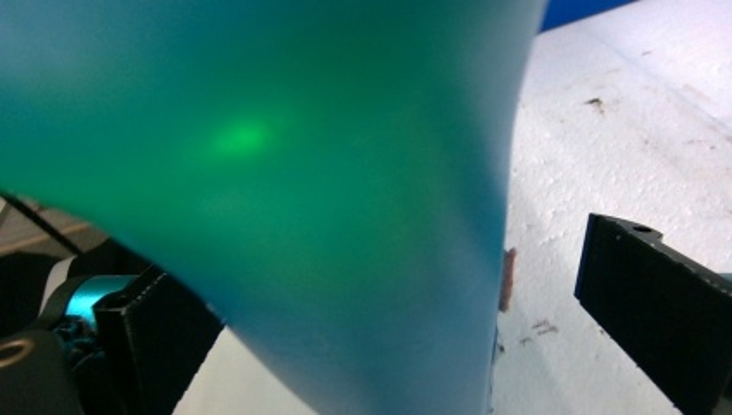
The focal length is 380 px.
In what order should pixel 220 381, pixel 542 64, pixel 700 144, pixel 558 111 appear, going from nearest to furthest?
pixel 220 381
pixel 700 144
pixel 558 111
pixel 542 64

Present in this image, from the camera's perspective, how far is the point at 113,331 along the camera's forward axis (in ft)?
0.200

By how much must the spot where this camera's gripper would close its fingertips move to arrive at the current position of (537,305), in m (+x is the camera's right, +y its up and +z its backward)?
(0.065, -0.033, -0.046)

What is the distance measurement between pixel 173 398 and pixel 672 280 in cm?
9.9

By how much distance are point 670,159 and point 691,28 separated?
0.123 metres

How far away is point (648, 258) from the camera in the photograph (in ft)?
0.251

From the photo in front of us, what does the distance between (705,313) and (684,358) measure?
0.034 feet

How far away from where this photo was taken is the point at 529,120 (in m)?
0.224

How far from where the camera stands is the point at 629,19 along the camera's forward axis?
26.1 centimetres

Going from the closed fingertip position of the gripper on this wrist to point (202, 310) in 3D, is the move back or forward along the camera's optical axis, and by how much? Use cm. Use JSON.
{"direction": "back", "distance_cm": 2.4}

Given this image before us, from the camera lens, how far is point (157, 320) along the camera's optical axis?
7.0 centimetres

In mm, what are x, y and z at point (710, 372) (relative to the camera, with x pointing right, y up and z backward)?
(59, -28, -64)

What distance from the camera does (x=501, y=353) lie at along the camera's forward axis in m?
0.150

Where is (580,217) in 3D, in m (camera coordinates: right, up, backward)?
(0.104, -0.004, -0.179)

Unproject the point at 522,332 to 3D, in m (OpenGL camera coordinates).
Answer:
(0.065, -0.051, -0.153)

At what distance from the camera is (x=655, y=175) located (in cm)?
18.4

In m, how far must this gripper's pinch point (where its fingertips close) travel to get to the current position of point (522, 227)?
0.098

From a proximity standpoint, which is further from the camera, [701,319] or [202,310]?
[202,310]

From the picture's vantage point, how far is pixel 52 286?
0.993 feet

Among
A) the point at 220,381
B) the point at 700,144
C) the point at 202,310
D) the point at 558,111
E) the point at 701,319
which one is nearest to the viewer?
the point at 701,319

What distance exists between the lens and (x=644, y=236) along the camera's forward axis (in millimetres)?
81

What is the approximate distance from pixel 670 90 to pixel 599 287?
19.3 centimetres

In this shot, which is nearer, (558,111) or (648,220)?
(648,220)

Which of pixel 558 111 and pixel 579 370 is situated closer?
pixel 579 370

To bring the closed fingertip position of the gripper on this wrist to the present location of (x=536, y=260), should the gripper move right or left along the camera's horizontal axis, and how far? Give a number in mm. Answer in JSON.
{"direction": "right", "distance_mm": 70}

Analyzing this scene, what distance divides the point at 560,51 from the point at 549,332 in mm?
200
